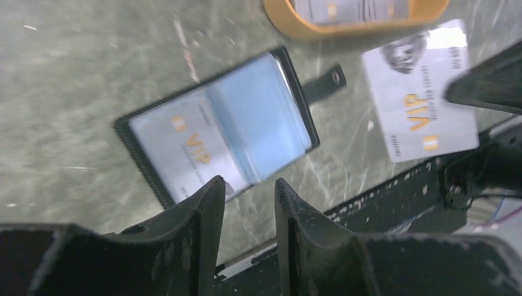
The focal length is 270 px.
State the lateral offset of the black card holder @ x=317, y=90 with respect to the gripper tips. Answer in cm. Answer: 6.2 cm to the right.
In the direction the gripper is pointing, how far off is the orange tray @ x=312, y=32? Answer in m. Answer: 0.125 m.
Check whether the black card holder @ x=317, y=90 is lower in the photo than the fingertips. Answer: No.
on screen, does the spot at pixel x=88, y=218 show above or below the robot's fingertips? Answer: Below.
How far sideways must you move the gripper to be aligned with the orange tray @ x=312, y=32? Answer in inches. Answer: 1.8 in to the right.
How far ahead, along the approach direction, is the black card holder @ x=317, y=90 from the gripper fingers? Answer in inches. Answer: 5.1 in.
